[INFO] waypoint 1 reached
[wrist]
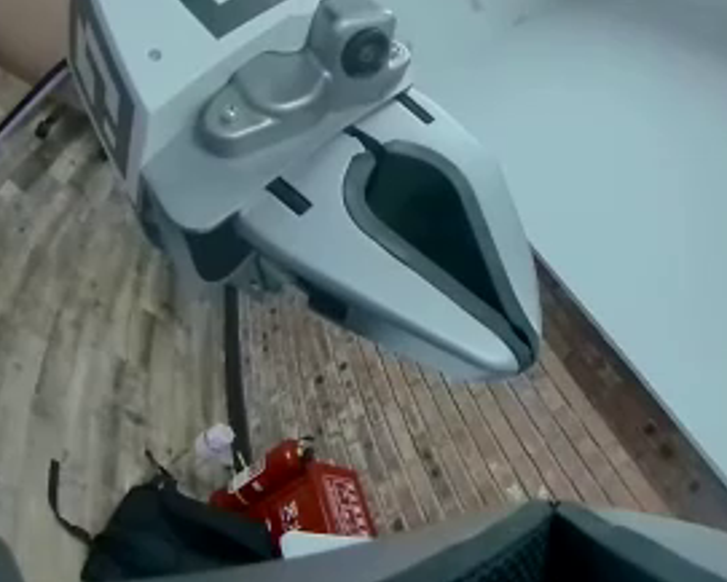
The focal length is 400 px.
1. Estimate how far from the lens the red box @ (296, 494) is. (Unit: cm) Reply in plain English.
The range from the camera to the red box @ (296, 494) is 118.6 centimetres.
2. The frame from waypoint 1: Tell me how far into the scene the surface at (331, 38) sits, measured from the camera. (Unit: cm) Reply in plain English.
Looking through the camera, the surface at (331, 38) is about 11.7 centimetres away.
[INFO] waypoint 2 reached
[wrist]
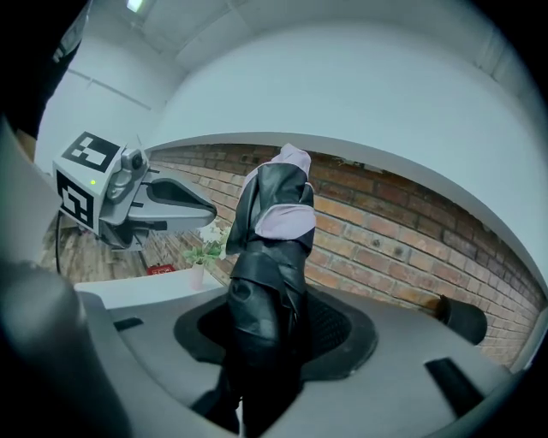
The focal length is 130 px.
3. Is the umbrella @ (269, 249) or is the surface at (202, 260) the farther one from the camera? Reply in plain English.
Ranking the umbrella @ (269, 249) and the surface at (202, 260) by depth, the farther comes out as the surface at (202, 260).
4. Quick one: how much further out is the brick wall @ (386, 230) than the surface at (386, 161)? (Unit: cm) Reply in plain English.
The depth of the brick wall @ (386, 230) exceeds that of the surface at (386, 161) by 6.2 centimetres.
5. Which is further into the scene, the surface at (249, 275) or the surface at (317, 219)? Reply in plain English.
In terms of distance to the camera, between the surface at (249, 275) and the surface at (317, 219) the larger belongs to the surface at (317, 219).
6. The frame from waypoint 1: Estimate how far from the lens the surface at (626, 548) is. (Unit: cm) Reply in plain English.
Along the camera's viewing axis, the surface at (626, 548) is 6.3 centimetres out.
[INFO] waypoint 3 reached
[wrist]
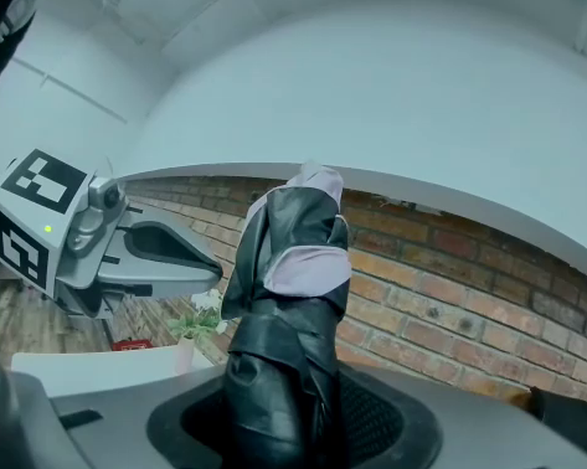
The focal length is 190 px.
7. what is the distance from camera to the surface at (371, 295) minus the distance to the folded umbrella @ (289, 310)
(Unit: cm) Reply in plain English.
The extra depth of the surface at (371, 295) over the folded umbrella @ (289, 310) is 32.8 centimetres.
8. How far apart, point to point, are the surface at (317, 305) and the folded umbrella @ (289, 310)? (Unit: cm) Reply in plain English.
The real-world distance between the surface at (317, 305) and the folded umbrella @ (289, 310) is approximately 1.5 centimetres.
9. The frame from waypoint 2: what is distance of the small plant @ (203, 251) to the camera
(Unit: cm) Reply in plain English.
Measured from the camera, the small plant @ (203, 251) is 47.3 centimetres away.
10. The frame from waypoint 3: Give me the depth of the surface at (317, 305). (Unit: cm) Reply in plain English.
Along the camera's viewing axis, the surface at (317, 305) is 9.3 centimetres out.
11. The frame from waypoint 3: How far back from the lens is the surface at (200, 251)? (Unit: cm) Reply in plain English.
The distance from the camera to the surface at (200, 251) comes out to 16.6 centimetres.
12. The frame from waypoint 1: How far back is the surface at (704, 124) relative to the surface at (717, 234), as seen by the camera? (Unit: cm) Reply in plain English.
Measured from the camera, the surface at (704, 124) sits behind the surface at (717, 234) by 21.4 centimetres.
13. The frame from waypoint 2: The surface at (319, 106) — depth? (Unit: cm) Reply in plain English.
The depth at the surface at (319, 106) is 32.3 centimetres.
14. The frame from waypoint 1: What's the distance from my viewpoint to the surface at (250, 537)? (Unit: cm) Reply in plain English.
The camera is separated from the surface at (250, 537) by 105.6 centimetres.
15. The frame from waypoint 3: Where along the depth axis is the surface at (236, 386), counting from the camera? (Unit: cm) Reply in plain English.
The distance between the lens and the surface at (236, 386) is 6.5 centimetres.
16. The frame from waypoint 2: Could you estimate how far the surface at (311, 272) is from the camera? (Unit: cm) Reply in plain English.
As far as I can tell, the surface at (311, 272) is 42.9 centimetres from the camera.
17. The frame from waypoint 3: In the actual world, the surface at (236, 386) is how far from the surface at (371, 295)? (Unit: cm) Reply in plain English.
A straight line from the surface at (236, 386) to the surface at (371, 295) would be 42.1 centimetres long.
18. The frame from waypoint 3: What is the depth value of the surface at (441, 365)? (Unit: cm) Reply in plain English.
The surface at (441, 365) has a depth from the camera of 29.2 centimetres.
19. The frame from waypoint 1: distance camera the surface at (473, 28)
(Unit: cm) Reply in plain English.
The surface at (473, 28) appears at a camera distance of 224.8 centimetres.
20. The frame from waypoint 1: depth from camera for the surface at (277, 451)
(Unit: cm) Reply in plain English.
The image puts the surface at (277, 451) at a depth of 138.6 centimetres.
